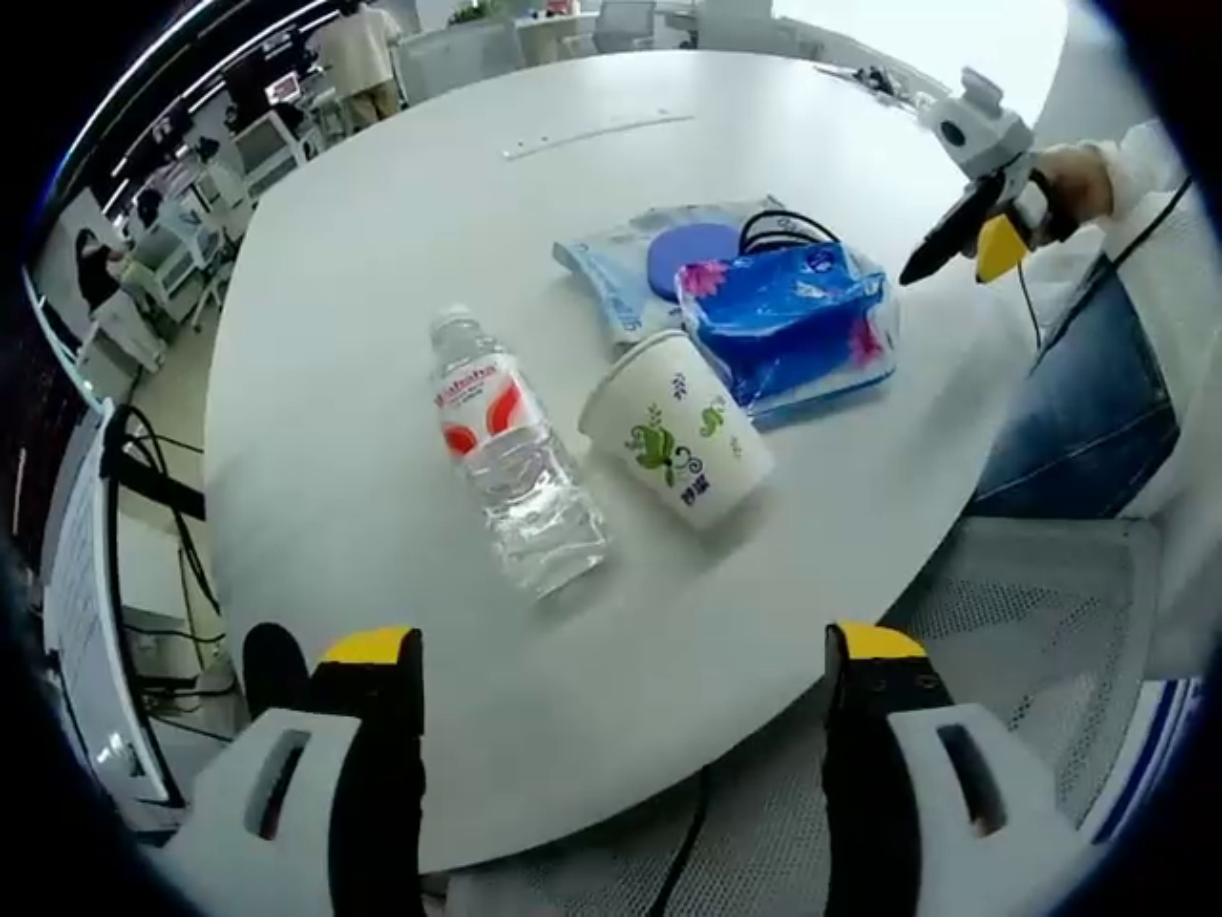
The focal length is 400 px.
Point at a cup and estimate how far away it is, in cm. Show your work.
Position in the image: (659, 411)
Endpoints: (614, 364), (745, 495)
Span in the image = √((745 - 614)² + (495 - 364)²) = 185 px
Real span ≈ 8.3 cm
Distance = focal length × real span / span in the image = 400 × 8.3 / 185 = 17.9 cm
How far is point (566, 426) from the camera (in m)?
0.24
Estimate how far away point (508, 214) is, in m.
0.33
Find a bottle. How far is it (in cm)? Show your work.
Position in the image: (545, 524)
Endpoints: (462, 469), (549, 424)
Span in the image = √((549 - 462)² + (469 - 424)²) = 98 px
Real span ≈ 4.6 cm
Distance = focal length × real span / span in the image = 400 × 4.6 / 98 = 18.8 cm
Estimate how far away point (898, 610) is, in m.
0.19
